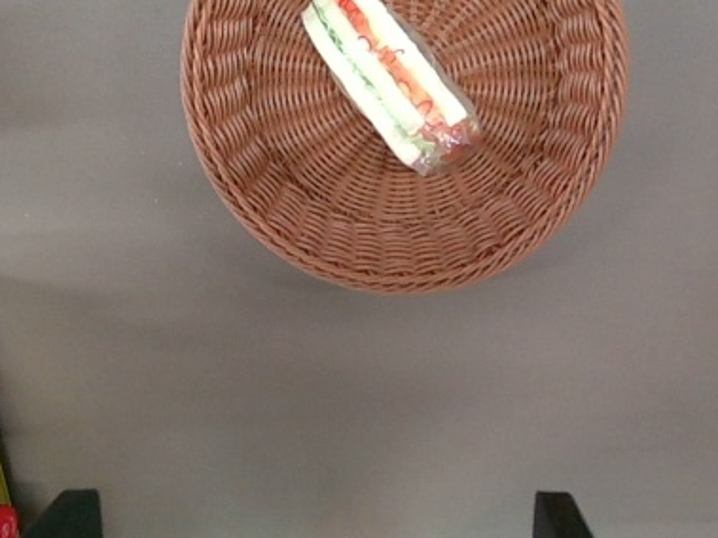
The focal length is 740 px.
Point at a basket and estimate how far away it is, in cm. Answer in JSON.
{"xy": [525, 165], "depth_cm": 53.9}
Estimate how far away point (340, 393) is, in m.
0.628
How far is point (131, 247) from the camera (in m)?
0.583
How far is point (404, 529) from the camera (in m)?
0.677
